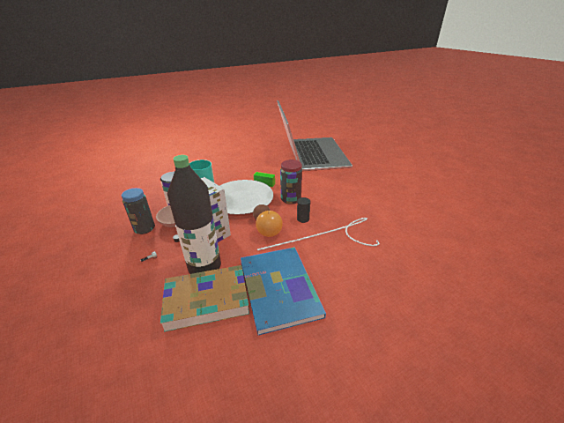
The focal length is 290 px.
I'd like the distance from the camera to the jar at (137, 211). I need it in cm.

84.2cm

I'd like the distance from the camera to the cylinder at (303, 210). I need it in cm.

90.6cm

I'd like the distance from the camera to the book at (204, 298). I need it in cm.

65.9cm

